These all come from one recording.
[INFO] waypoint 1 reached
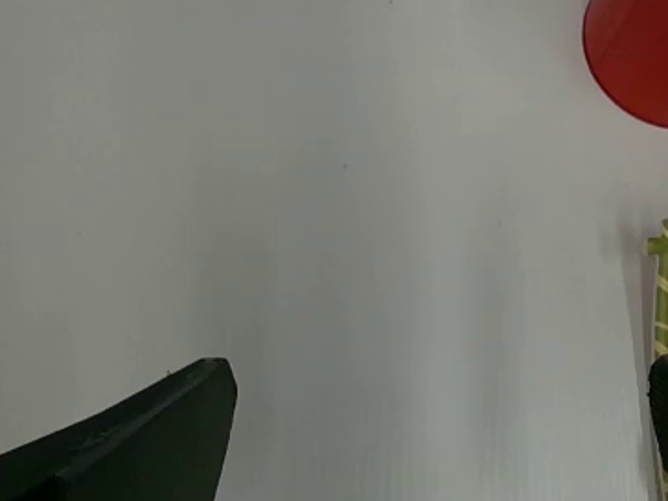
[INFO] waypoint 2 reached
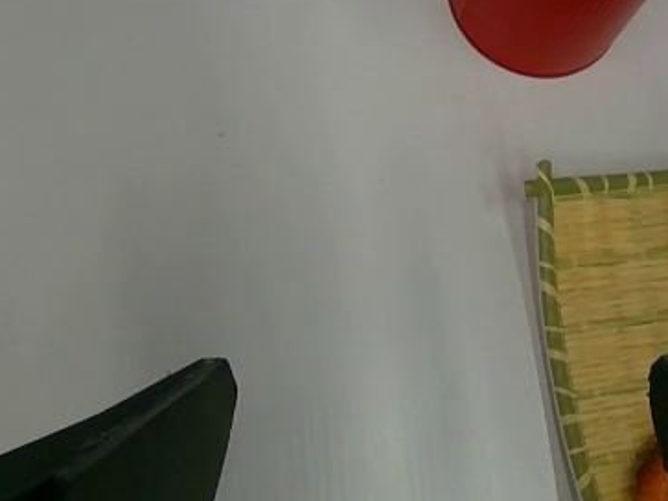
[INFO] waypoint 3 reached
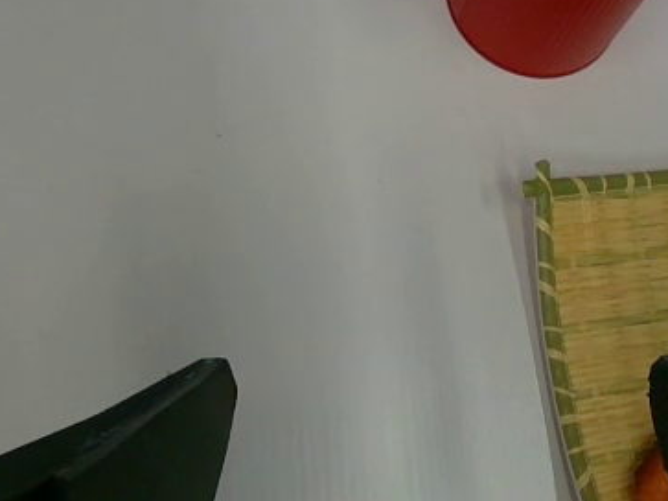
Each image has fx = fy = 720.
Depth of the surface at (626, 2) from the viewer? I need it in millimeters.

338 millimeters

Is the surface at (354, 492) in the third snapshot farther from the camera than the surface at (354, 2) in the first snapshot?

No

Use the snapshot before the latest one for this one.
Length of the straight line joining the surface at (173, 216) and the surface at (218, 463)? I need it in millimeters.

241 millimeters

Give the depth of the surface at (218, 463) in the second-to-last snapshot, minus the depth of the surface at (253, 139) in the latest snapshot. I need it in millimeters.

-239 millimeters

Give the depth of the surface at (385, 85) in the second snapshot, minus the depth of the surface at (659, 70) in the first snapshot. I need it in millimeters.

57 millimeters

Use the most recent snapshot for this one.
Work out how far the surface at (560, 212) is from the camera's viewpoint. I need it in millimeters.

364 millimeters

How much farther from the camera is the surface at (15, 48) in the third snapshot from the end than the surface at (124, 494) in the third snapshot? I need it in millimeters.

303 millimeters

